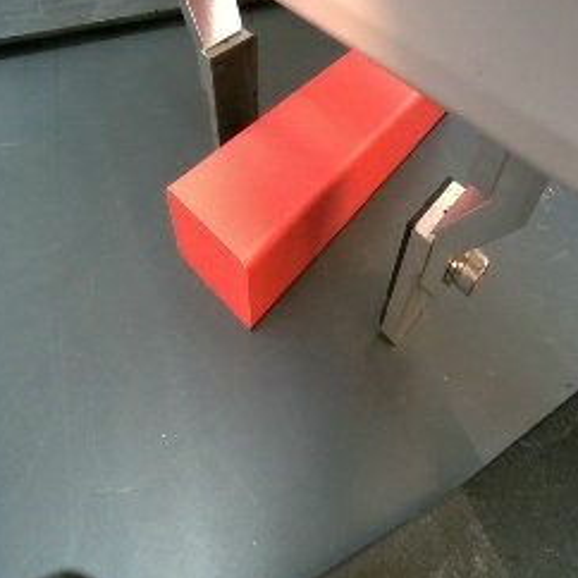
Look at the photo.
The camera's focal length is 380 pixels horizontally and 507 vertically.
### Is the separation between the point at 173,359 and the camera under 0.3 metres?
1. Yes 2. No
1.

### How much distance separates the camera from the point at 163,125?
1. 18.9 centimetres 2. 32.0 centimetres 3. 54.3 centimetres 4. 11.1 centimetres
1.

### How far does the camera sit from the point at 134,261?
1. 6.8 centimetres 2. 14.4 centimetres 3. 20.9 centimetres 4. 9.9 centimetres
2.

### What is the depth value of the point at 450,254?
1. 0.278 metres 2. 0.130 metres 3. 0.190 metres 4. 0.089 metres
2.

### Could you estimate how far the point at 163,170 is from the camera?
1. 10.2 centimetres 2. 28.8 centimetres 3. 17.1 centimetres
3.

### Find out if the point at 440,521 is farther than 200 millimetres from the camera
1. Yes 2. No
2.

